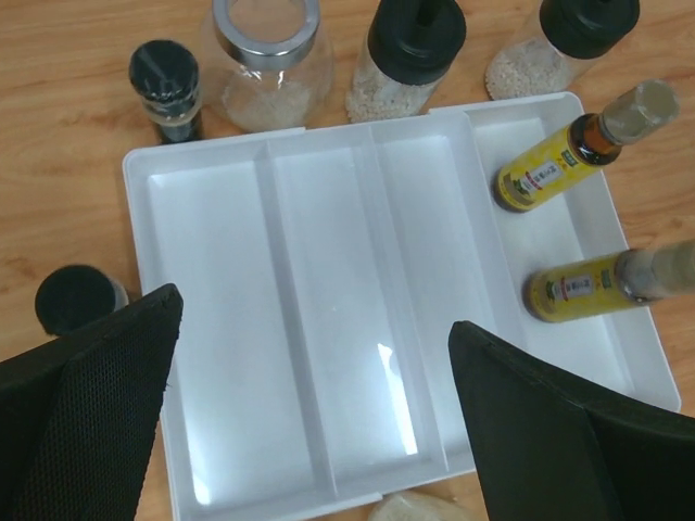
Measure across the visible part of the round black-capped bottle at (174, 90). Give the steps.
True size ≈ 3.5 cm
Edges: (138, 93), (199, 89)
Size in the image = √((199 − 138)² + (93 − 89)²) = 61 px
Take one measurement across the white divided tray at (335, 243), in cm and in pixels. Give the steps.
True size ≈ 26.9 cm
Edges: (378, 123), (429, 480)
Size in the image = √((429 − 378)² + (480 − 123)²) = 361 px
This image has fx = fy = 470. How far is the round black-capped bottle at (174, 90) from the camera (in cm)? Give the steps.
Depth = focal length × true size / size in the image = 470 × 3.5 / 61 = 27.0 cm
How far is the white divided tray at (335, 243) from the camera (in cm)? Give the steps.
Depth = focal length × true size / size in the image = 470 × 26.9 / 361 = 35.0 cm
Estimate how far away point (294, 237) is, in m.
0.374
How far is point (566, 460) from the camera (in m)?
0.081
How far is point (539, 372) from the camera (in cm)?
9.8
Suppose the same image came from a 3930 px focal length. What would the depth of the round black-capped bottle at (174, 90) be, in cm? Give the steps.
Depth = focal length × true size / size in the image = 3930 × 3.5 / 61 = 225.5 cm
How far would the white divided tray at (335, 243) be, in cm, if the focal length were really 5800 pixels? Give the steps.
Depth = focal length × true size / size in the image = 5800 × 26.9 / 361 = 432.2 cm
